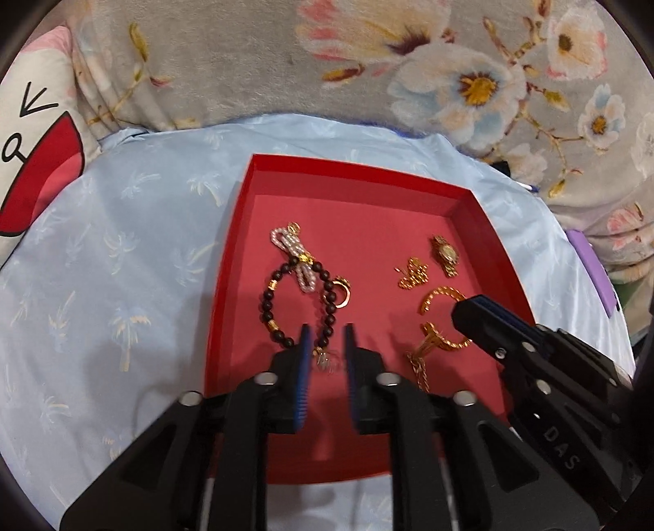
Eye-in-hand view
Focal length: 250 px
Seen from the camera, point (491, 159) lies at a depth of 378 mm.
Seen from the camera, point (207, 284) lies at a depth of 177 mm.
Seen from the camera, point (165, 117) lies at a depth of 278 mm.
Seen from the camera, point (260, 103) lies at a depth of 296 mm.
Seen from the camera, point (151, 272) lies at a depth of 169 mm.
